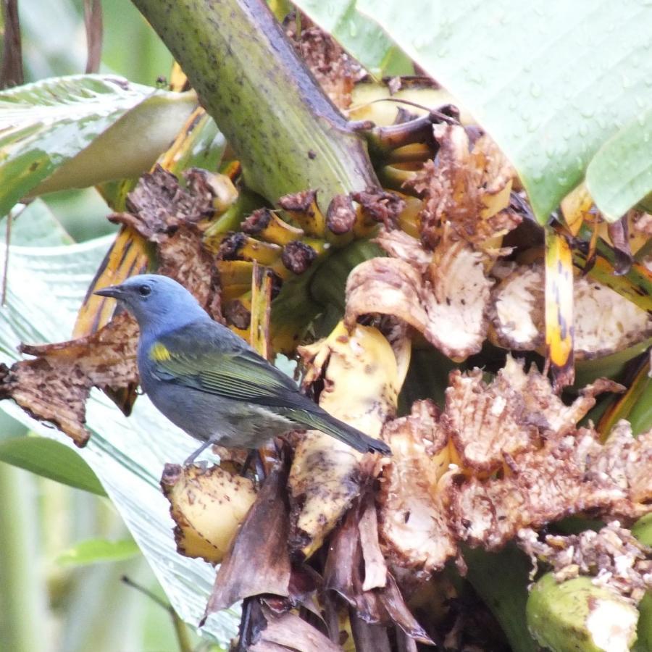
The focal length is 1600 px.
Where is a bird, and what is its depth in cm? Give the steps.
Position in the image: (216, 374)
Opposite edges: (96, 291), (390, 454)
Size in the image = sqrt((390 - 96)**2 + (454 - 291)**2) = 336 px
Actual size ~ 18.1 cm
Distance from the camera = focal length * actual size / size in the image = 1600 * 18.1 / 336 = 86.2 cm
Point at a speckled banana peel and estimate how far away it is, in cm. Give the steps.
Position in the image: (351, 403)
Opposite edges: (303, 555), (369, 327)
Size in the image = sqrt((369 - 303)**2 + (555 - 327)**2) = 237 px
Actual size ~ 9.6 cm
Distance from the camera = focal length * actual size / size in the image = 1600 * 9.6 / 237 = 64.8 cm
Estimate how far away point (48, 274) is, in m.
0.939
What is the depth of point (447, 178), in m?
0.666
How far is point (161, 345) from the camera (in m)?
0.921
